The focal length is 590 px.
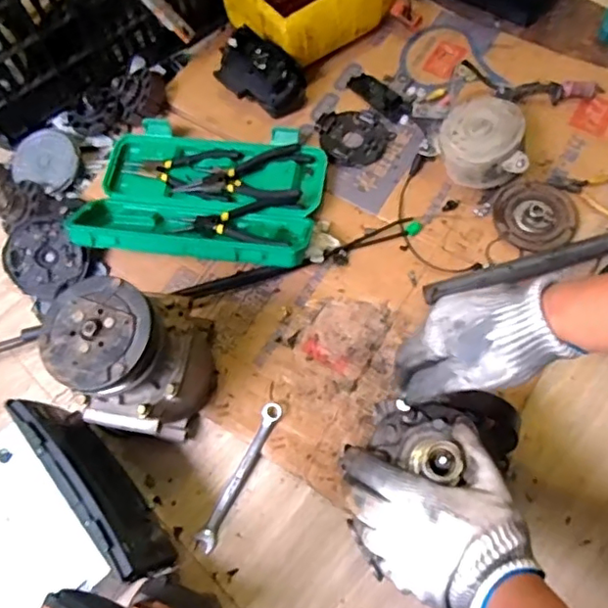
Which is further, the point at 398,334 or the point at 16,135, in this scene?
the point at 16,135

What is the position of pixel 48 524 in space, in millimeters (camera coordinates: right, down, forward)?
(-241, 207, 553)

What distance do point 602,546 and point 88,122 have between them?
32.27 inches

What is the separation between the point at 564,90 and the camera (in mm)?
812

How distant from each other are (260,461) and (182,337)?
0.179 metres

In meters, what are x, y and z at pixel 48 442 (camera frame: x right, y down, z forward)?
(-0.247, 0.133, 0.569)

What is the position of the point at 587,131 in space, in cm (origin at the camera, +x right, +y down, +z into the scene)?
(38.3, -23.2, 80.1)

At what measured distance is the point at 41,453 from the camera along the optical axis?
55.8cm

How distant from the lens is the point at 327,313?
28.28 inches

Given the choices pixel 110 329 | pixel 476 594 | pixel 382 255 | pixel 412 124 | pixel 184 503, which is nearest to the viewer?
pixel 476 594

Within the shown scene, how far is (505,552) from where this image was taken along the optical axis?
1.396 ft

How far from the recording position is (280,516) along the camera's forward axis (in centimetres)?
63.9

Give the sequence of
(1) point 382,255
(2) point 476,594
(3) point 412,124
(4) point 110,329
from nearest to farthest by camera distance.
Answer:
(2) point 476,594, (4) point 110,329, (1) point 382,255, (3) point 412,124

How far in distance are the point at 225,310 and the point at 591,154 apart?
52.1 cm

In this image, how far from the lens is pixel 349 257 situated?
0.739 m

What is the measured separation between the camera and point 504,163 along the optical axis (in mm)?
715

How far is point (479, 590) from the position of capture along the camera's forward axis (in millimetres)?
422

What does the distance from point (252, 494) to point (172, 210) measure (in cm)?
36.4

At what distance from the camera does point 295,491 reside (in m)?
0.646

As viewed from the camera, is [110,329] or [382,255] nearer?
[110,329]

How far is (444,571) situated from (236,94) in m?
0.658

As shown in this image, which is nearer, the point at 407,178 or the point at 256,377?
the point at 256,377

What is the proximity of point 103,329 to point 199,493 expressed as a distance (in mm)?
241
